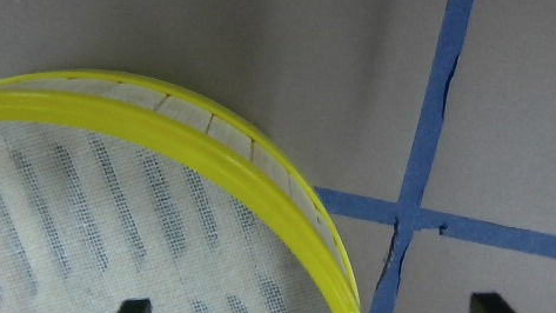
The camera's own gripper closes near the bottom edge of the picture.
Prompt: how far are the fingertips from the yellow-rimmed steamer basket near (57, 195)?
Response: 9.7 cm

